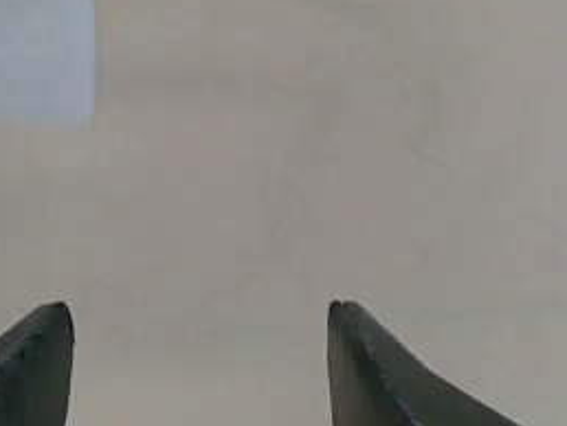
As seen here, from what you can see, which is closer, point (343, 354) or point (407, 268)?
point (343, 354)

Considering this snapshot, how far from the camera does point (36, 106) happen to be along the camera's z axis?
0.236m

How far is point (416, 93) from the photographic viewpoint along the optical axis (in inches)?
10.18

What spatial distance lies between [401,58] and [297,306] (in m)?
0.083

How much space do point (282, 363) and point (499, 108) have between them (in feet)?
0.346

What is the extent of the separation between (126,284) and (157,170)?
3.7 centimetres

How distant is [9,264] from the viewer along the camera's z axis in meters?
0.249

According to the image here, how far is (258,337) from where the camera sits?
27.3cm

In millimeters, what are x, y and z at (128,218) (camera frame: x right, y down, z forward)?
(-46, 1, 252)

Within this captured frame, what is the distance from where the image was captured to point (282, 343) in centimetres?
27.5

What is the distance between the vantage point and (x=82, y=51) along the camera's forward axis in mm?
234

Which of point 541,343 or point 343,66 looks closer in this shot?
point 343,66

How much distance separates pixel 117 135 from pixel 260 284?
0.064 m

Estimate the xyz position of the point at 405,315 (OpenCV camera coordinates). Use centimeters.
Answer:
(3.9, 3.3, 28.1)

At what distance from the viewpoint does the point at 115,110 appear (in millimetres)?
242

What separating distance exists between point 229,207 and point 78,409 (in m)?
0.080

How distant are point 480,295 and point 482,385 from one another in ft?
0.109

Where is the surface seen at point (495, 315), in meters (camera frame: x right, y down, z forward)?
(0.070, 0.033, 0.288)

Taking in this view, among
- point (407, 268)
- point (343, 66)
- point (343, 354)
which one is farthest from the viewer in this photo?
point (407, 268)

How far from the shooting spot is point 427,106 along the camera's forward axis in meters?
0.261

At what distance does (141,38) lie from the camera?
0.777 feet

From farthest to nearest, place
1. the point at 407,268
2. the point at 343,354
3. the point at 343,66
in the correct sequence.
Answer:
the point at 407,268
the point at 343,66
the point at 343,354

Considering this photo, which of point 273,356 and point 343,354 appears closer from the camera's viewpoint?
point 343,354
